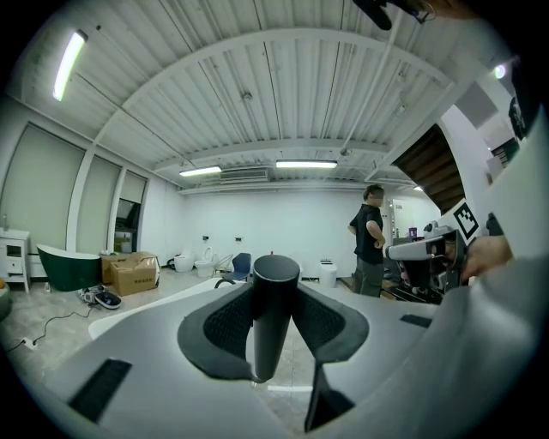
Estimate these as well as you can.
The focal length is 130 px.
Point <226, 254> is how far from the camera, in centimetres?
Roughly 365.8 cm from the viewpoint.
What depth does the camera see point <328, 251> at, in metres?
It's 3.295 m away.
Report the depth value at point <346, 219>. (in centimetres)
Somewhere near 333.2 cm.
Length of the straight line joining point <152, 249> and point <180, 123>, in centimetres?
Estimated: 327.2 cm.
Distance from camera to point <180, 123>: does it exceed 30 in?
yes
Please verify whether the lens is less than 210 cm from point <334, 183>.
no
